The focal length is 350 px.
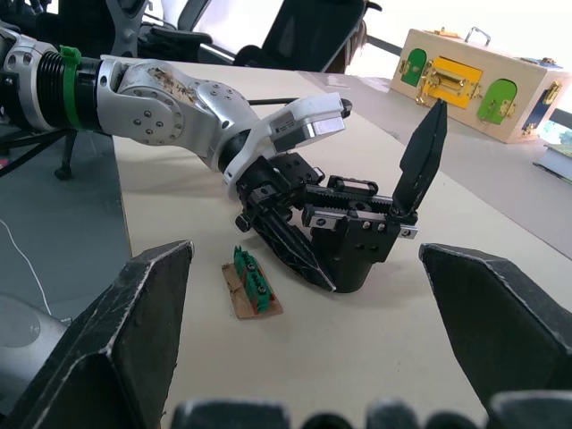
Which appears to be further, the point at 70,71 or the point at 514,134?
the point at 514,134

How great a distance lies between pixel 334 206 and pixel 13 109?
252 millimetres

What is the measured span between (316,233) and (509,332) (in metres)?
0.18

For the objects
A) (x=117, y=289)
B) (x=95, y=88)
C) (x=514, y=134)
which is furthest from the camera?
(x=514, y=134)

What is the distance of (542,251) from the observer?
0.35m

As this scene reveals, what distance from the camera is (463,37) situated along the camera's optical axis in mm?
776

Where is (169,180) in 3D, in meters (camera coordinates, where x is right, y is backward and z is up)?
(-0.113, -0.331, 0.030)

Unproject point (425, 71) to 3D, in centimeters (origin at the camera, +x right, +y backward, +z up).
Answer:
(29.1, -75.1, 29.8)

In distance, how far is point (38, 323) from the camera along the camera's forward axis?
0.34 m

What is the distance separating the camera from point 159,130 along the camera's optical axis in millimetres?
280

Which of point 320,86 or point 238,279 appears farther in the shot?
point 320,86

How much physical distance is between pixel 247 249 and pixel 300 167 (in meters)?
0.07

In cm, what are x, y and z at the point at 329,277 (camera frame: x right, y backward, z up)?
(2.8, -24.8, -4.6)

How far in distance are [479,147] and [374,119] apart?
0.18 meters

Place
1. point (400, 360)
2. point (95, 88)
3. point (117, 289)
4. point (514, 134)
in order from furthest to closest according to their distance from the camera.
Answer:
point (514, 134) → point (95, 88) → point (400, 360) → point (117, 289)

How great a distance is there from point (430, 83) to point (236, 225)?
2.100 feet

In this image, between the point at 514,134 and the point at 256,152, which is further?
the point at 514,134

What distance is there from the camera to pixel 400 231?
0.750 feet

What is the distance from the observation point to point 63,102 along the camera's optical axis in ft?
0.88

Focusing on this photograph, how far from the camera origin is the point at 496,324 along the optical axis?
0.07 metres

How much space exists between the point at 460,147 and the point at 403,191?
0.42m

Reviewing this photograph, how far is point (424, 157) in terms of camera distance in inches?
8.35

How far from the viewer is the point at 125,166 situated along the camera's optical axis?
33.8cm
